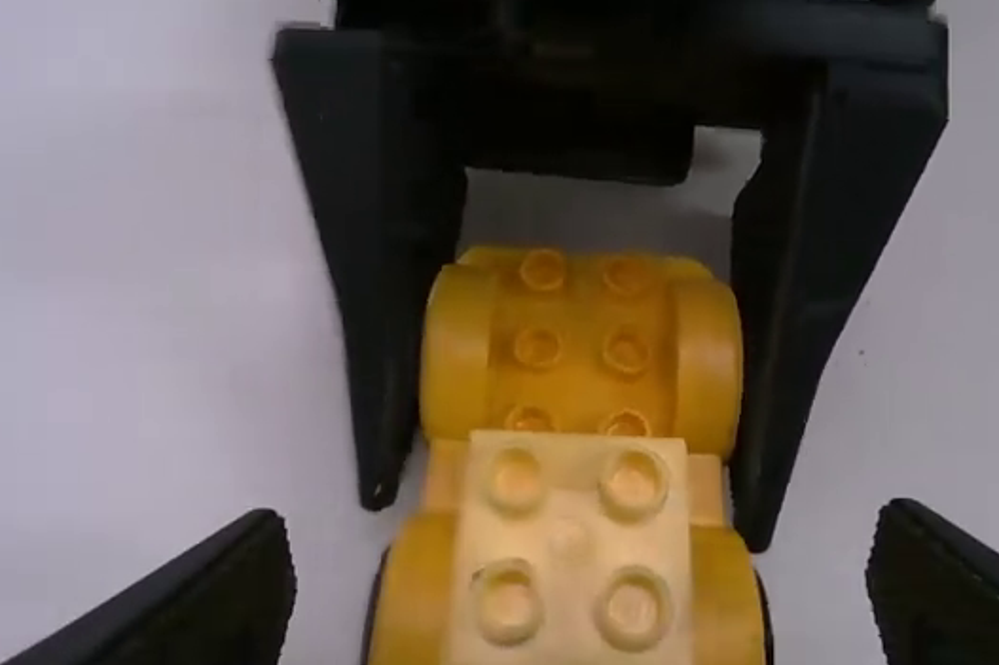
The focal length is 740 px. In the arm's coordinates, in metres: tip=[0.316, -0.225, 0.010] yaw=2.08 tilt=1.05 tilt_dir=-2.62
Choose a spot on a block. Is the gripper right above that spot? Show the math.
Block: at (544, 338)
Where the gripper would land: (584, 559)
Error right in the image ≈ -0.007 m
Error up in the image ≈ 0.043 m
Image right, in the arm's axes = (cos(yaw), sin(yaw)) = (cos(2.08), sin(2.08)) = (-0.487, 0.873)
Image up, in the arm's axes = (-sin(yaw), cos(yaw)) = (-0.873, -0.487)
Move = error right · image right + error up · image up = -0.007 · (-0.487, 0.873) + 0.043 · (-0.873, -0.487) = (-0.034, -0.027) m
Target = tip + move = (0.316, -0.225) + (-0.034, -0.027) = (0.282, -0.252) m
Length of the move = √((-0.034)² + (-0.027)²) = 0.043 m
Lined up (within 0.02 m)? 0.043 ≥ 0.02, so no
